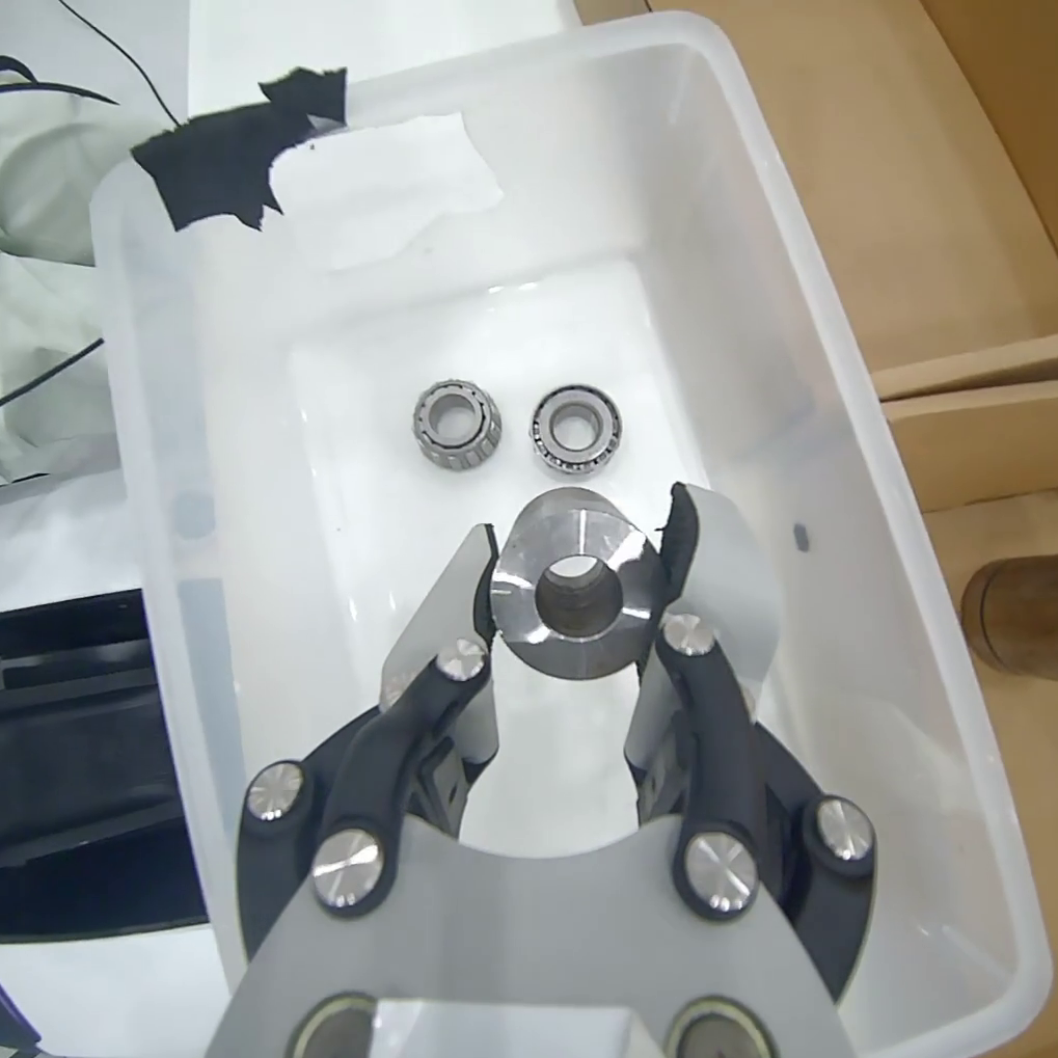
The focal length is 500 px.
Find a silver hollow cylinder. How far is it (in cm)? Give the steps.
Pixel: (579, 603)
Opposite edges: (550, 675), (607, 502)
Apparent size = sqrt((607 - 550)**2 + (675 - 502)**2) = 182 px
True size ~ 4.0 cm
Depth = focal length * true size / apparent size = 500 * 4.0 / 182 = 11.0 cm
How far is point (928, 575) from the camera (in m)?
0.119
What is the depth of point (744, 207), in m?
0.143
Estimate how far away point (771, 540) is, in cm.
18.3
